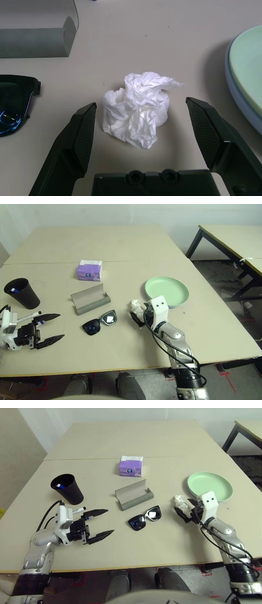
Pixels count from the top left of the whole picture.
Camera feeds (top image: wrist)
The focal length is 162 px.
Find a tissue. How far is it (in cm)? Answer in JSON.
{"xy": [137, 108], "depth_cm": 12.3}
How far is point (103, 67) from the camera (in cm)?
18.0
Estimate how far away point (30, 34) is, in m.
0.180
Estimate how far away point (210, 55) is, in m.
0.191
